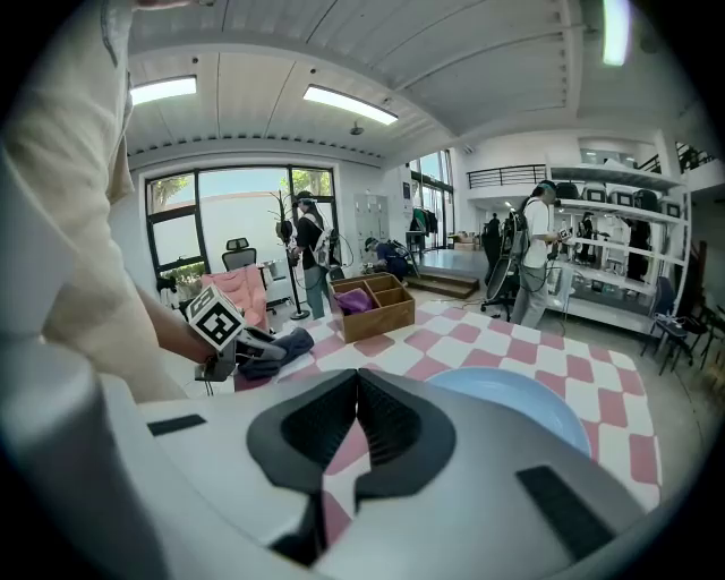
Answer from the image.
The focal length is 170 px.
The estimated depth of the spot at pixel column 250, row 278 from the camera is 170 cm.
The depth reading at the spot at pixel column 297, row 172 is 288 cm.
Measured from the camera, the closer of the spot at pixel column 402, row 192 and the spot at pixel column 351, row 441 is the spot at pixel column 351, row 441.
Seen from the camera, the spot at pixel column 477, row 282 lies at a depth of 263 cm.
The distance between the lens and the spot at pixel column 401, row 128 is 231 cm.
